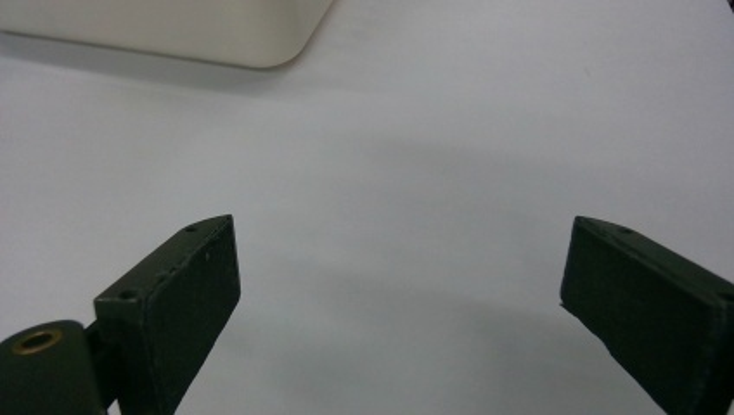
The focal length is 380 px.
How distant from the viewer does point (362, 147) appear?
0.543 feet

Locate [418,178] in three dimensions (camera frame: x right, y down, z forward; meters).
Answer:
(0.021, -0.012, 0.155)

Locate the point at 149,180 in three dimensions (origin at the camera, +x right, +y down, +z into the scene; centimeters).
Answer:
(-9.2, -1.1, 15.9)

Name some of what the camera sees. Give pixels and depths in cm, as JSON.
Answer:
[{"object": "tray", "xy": [217, 33], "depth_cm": 18.1}]

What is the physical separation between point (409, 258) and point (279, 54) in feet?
0.405

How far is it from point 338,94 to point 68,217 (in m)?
0.127

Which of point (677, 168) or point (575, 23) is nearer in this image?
point (677, 168)

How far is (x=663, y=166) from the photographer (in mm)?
154

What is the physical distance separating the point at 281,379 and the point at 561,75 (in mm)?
189

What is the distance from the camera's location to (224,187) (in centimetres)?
15.5

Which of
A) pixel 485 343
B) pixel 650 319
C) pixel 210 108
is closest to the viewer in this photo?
pixel 650 319

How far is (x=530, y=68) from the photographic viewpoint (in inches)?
7.63

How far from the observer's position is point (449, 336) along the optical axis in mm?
118

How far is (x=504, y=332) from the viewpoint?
0.119 meters

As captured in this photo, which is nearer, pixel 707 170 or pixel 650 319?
pixel 650 319

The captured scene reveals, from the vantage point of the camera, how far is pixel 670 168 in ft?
0.504

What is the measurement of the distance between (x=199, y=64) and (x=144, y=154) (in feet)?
0.217

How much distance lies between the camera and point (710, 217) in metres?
0.140
